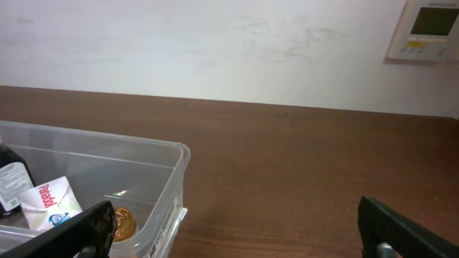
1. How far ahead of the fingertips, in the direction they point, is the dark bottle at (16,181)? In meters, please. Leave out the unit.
0.149
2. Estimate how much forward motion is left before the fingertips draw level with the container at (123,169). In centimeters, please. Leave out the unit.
16.5
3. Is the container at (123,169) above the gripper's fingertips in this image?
yes
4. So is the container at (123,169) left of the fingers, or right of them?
left
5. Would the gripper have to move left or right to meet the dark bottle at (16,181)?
left
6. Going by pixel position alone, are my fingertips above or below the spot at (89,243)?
above
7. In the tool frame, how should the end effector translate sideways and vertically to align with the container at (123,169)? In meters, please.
0.128 left and 0.093 down
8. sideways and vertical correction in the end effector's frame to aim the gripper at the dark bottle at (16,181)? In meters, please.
0.251 left and 0.100 down
